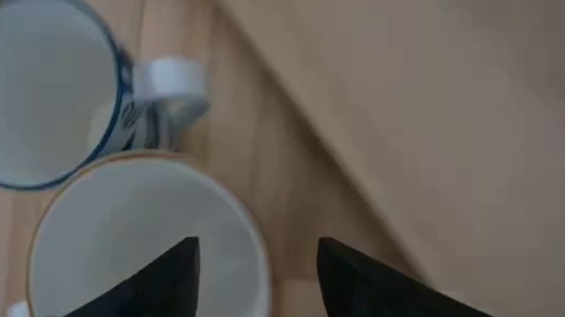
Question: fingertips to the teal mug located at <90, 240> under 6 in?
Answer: Yes.

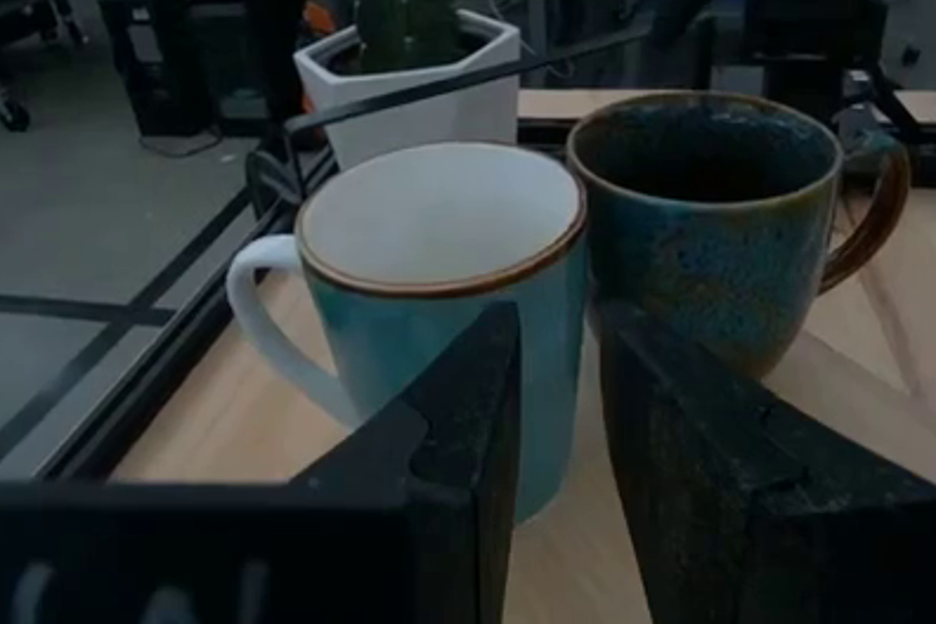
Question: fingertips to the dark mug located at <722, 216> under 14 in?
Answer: Yes.

